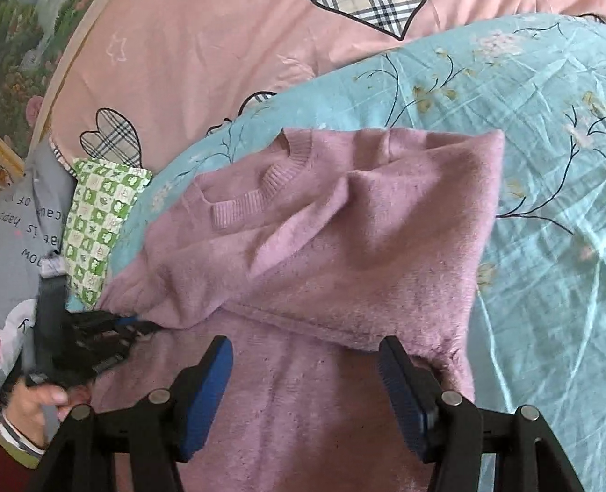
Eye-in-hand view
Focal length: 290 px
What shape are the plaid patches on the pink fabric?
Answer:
Heart
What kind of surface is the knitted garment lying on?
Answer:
It is lying on what looks like a bed with a light blue floral cover.
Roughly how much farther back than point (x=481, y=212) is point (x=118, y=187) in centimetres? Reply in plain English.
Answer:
Depth difference is 40.0 centimeters.
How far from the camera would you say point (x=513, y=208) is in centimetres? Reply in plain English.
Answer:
About 15.4 centimeters from the camera.
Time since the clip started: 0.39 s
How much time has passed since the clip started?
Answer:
0.39 s
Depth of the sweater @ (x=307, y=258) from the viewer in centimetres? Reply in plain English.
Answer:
About 21.8 centimeters.
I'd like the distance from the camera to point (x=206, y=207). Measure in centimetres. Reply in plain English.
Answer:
About 34.7 centimeters.
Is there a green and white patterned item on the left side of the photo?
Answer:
Yes, there is a green and white patterned item on the left side.
